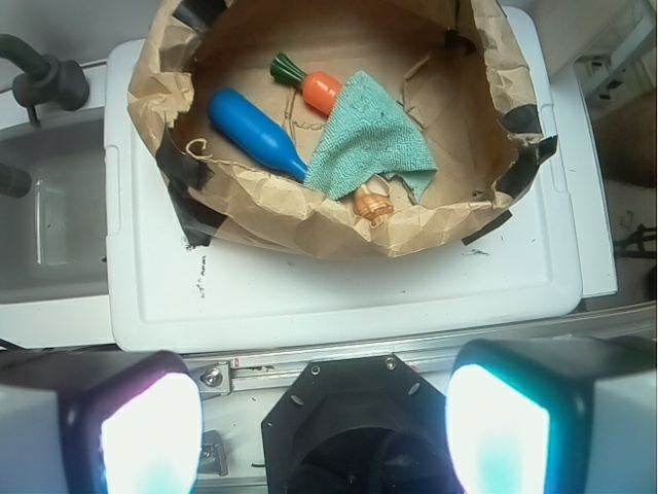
- Not the pixel distance, the real one: how far is the bottle @ x=255, y=135 from the carrot @ x=312, y=86? Measure in mm.
- approximately 69 mm
- From this photo, how wide is the bottle? Measure in mm.
- approximately 35 mm
- Roughly how long would you say the bottle is? Measure in mm.
- approximately 104 mm
- In this picture, how far from the camera is the cloth? Measure in mm.
- approximately 277 mm
